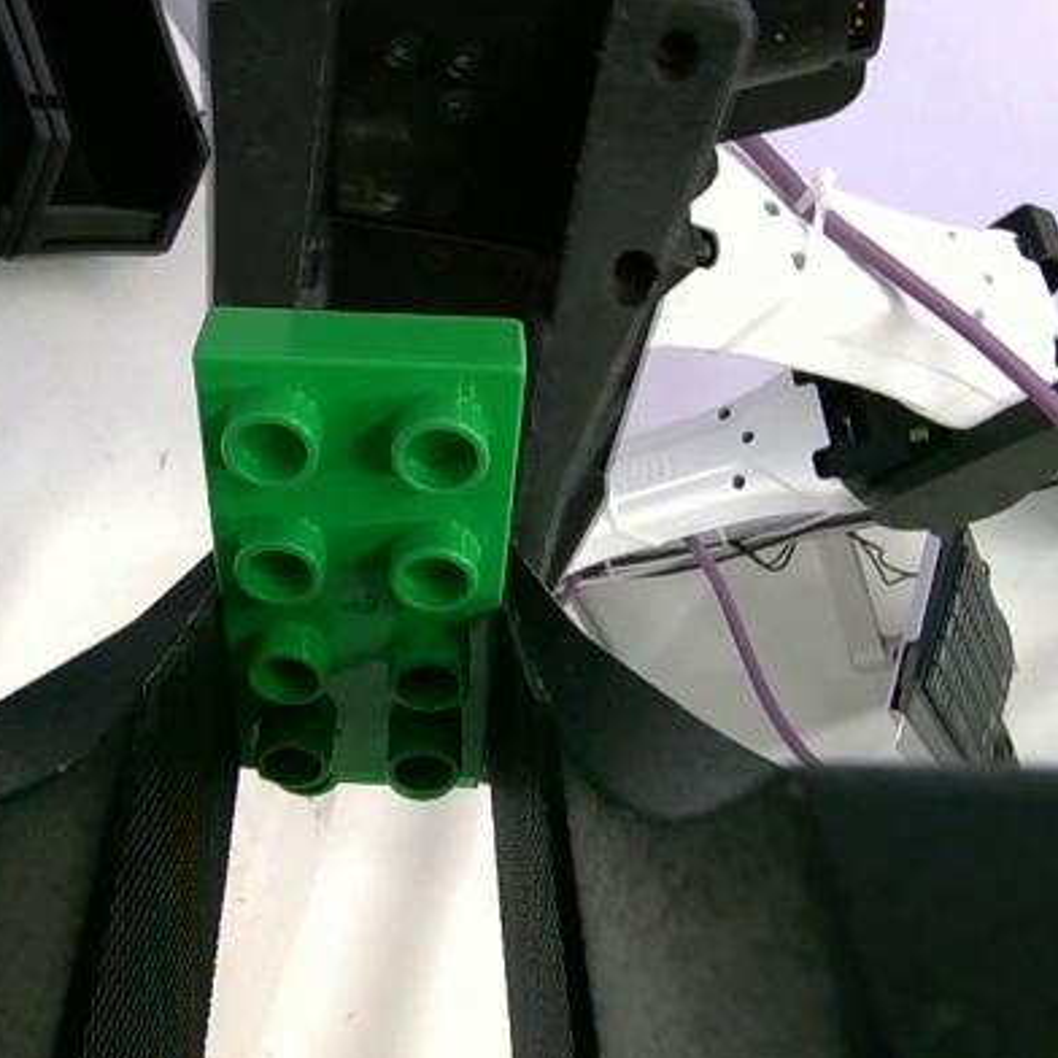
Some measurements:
Query: Suppose you trimmed away the left half of the picture. Would most of the green lego plate near (360, 481) remain?
Result: no
Query: If the robot turns its camera a little to the right, does the green lego plate near (360, 481) move toward the middle of the view?
Result: no
